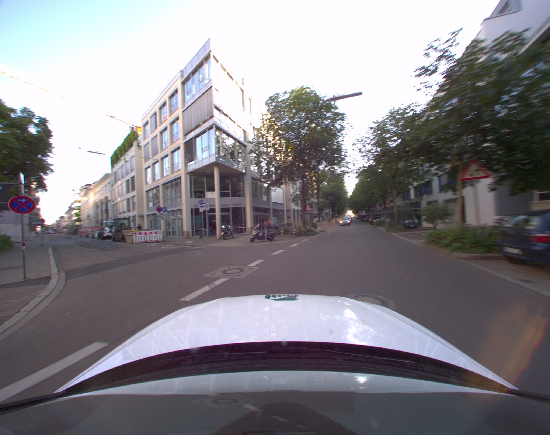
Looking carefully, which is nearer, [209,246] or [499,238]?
[499,238]

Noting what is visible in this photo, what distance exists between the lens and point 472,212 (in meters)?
17.7

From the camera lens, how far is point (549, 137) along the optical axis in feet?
22.0

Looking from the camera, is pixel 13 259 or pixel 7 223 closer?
pixel 13 259

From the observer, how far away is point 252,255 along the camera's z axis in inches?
344

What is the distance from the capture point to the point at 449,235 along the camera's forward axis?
762cm

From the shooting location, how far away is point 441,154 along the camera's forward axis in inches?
345

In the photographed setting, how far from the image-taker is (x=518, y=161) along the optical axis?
745 cm

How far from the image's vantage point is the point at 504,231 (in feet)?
18.0

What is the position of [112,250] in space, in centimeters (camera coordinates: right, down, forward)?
(-1136, 228, 1406)

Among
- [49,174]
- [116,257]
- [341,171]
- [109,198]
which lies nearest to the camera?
[116,257]

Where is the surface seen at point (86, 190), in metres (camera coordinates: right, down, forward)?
(-71.07, -9.43, 75.84)

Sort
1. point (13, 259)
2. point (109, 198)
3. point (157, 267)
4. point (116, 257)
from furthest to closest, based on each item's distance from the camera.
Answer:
point (109, 198)
point (13, 259)
point (116, 257)
point (157, 267)

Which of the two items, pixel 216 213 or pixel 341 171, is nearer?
pixel 216 213

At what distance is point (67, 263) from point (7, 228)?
34.1 metres

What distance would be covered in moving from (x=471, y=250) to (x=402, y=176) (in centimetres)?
1473

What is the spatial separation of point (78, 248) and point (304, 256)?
20.3m

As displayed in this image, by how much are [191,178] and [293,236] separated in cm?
1283

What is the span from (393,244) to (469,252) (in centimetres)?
381

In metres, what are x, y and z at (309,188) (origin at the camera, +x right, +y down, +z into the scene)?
(4.47, -3.94, 29.64)

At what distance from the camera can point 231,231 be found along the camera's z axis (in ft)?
62.1

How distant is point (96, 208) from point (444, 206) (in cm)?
8030

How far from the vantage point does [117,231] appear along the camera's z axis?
73.8 feet
